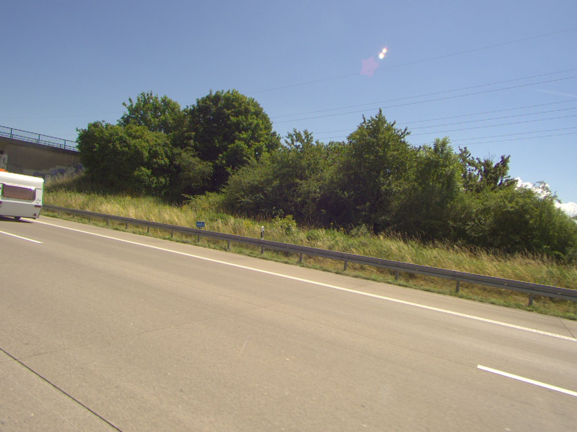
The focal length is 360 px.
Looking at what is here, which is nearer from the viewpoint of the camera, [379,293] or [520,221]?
[379,293]

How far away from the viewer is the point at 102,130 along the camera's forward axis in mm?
36267

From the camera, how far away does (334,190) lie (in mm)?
24409

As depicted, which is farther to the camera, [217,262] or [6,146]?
[6,146]

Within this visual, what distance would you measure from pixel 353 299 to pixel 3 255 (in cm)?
810

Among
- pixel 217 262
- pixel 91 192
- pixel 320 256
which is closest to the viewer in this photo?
pixel 217 262

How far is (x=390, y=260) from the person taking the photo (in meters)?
15.6

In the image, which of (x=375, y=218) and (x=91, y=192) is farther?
(x=91, y=192)

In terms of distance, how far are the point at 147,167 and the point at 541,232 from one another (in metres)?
35.9

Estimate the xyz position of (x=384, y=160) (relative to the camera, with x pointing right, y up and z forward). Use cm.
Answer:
(608, 335, 2248)

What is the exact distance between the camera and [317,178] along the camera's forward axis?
2391cm

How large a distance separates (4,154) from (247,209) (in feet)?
97.3

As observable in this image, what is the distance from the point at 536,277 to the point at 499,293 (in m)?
1.50

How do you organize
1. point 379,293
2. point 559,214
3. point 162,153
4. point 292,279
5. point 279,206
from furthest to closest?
point 162,153 → point 279,206 → point 559,214 → point 292,279 → point 379,293

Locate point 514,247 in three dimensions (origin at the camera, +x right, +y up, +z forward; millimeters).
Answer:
(11154, -1486, 17335)

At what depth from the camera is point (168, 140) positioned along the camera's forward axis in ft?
141

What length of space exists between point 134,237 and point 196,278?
1063 centimetres

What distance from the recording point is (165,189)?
40.1 metres

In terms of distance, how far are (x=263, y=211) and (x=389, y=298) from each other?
1590cm

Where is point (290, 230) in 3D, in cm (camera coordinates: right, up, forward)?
(10, -76, 1937)

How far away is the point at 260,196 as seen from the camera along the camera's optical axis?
2540 cm

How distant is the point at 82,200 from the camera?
97.9 ft

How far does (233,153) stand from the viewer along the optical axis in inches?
1594
